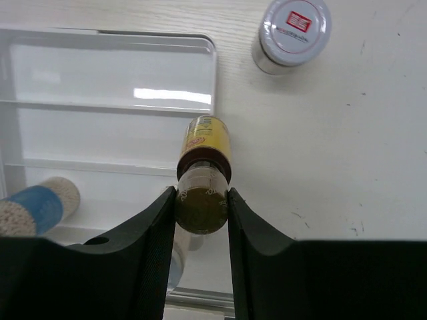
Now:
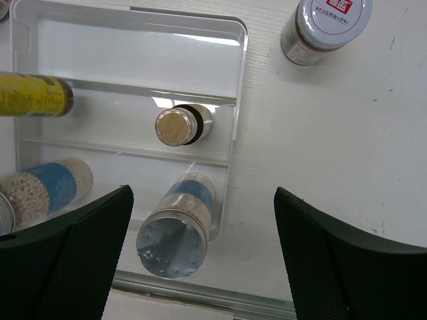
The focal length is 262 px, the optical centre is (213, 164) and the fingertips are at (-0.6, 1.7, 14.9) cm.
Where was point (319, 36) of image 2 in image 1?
[281, 56]
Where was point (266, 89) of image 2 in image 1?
[241, 100]
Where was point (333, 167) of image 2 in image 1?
[313, 171]
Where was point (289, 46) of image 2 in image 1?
[259, 59]
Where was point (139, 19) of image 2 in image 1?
[108, 39]
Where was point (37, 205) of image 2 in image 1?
[22, 232]
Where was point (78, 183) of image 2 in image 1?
[64, 203]
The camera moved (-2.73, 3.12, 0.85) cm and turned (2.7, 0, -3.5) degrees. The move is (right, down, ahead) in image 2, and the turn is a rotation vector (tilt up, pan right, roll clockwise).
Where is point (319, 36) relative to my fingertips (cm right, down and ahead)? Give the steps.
Same point in image 1: (281, 56)
Lens distortion: small
With the camera's turn undone = (281, 56) rotated by (-2.7, 0, 3.5) degrees = (286, 74)
Shift in y = 74 − 36 = 38 px
Pixels from centre = 74 − 164 = -90 px
Depth = (focal length × move down − pixels from centre × move ahead) ÷ shift = (262 × 3.12 − (-90) × 0.85) ÷ 38 = (817.44 − (-76.5)) ÷ 38 = 893.94 ÷ 38 = 23.5 cm
Right of the camera ≈ 9.6 cm
Down from the camera ≈ -11.6 cm
From the fingertips = (right, down, depth) − fingertips = (9.6, -11.6, 23.5) − (-0.6, 1.7, 14.9) = (10.2, -13.3, 8.6) cm
Between the fingers? no
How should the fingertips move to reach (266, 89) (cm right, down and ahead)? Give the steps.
Same point in image 1: (241, 100)
Lens distortion: small
With the camera's turn undone = (241, 100) rotated by (-2.7, 0, 3.5) degrees = (244, 115)
Shift in y = 115 − 89 = 26 px
Pixels from centre = 115 − 164 = -49 px
Depth = (focal length × move down − pixels from centre × move ahead) ÷ shift = (262 × 3.12 − (-49) × 0.85) ÷ 26 = (817.44 − (-41.65)) ÷ 26 = 859.09 ÷ 26 = 33.0 cm
Right of the camera = (x − centre x) × depth ÷ focal length = (266 − 213) × 33.0 ÷ 262 = 6.7 cm
Down from the camera = (y − centre y) × depth ÷ focal length = (89 − 164) × 33.0 ÷ 262 = -9.4 cm
From the fingertips = (right, down, depth) − fingertips = (6.7, -9.4, 33.0) − (-0.6, 1.7, 14.9) = (7.3, -11.1, 18.1) cm
Between the fingers? no
